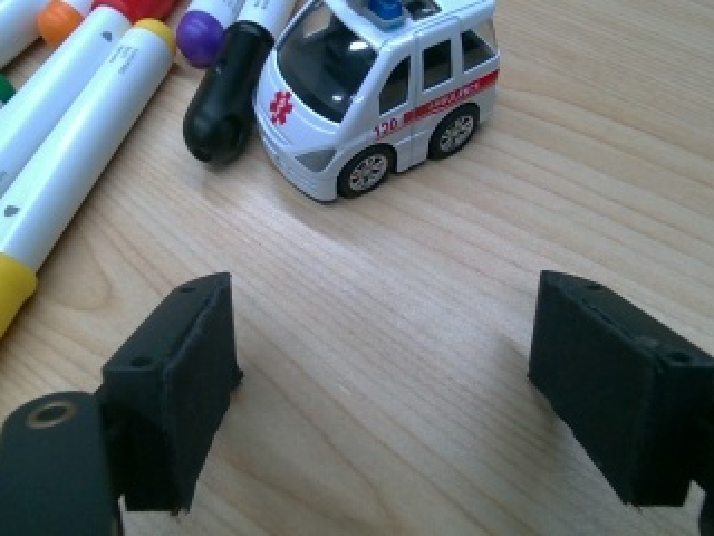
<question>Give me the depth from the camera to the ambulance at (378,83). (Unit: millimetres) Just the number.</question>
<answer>107</answer>
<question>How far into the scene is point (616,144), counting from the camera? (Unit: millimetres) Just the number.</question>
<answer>143</answer>
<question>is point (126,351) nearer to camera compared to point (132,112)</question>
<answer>Yes</answer>
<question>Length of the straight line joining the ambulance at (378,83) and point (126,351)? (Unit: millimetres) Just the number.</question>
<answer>76</answer>
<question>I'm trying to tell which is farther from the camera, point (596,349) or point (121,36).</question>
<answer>point (121,36)</answer>
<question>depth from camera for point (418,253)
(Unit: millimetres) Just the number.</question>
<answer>122</answer>
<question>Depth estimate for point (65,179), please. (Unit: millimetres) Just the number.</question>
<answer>116</answer>
